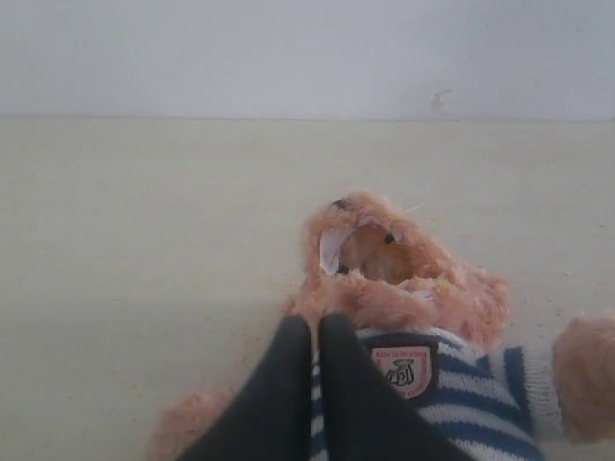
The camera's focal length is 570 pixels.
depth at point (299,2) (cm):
56
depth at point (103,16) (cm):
57
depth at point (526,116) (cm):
63
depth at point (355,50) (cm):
59
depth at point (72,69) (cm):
61
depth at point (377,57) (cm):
59
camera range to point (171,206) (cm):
51
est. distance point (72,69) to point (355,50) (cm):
30
